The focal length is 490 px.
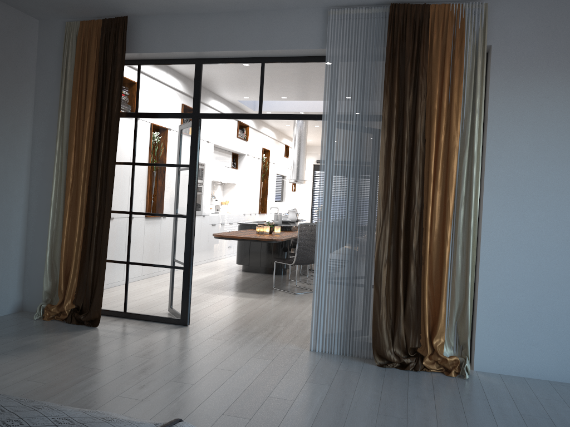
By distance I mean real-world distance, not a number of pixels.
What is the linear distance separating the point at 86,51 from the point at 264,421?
3.97 meters

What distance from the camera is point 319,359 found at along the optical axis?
4.14 m

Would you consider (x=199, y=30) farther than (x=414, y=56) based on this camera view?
Yes

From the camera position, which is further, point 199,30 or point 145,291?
point 145,291

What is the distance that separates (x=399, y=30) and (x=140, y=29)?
2534 mm

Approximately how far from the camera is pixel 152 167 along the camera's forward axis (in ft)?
16.7

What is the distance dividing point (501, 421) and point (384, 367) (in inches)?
42.1

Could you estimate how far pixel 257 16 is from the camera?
4.61 metres

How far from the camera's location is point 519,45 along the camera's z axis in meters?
4.03

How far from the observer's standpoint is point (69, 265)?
4955mm

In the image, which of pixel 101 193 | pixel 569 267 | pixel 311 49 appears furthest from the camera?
pixel 101 193

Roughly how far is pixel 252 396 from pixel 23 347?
206 centimetres

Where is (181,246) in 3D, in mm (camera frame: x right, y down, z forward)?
(-1046, 461, 5000)

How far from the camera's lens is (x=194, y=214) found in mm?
4954

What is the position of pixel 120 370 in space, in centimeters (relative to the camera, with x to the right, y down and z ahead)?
(-121, 125, 363)

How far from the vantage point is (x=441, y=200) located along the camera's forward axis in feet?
13.4

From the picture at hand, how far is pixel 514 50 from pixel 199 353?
3608 millimetres

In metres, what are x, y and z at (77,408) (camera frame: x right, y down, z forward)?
(-0.82, 0.83, 1.96)

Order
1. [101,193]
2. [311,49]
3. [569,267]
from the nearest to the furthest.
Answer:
[569,267] → [311,49] → [101,193]

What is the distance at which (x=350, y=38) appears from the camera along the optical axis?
4336 mm

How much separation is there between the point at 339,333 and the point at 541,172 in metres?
2.14

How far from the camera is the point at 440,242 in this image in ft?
13.4

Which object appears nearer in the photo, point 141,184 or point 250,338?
point 250,338
